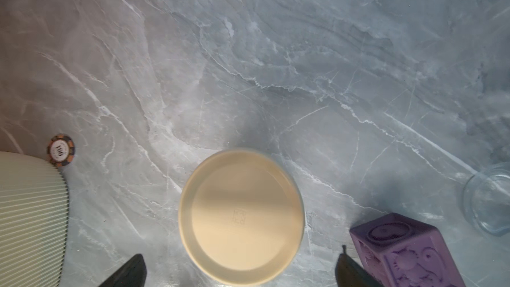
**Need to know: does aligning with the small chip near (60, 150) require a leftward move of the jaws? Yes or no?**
Yes.

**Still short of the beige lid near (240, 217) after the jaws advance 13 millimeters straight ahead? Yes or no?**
Yes.

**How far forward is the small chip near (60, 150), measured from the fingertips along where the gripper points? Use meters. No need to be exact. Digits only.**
0.17

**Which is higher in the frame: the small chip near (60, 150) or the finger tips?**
The small chip near (60, 150).

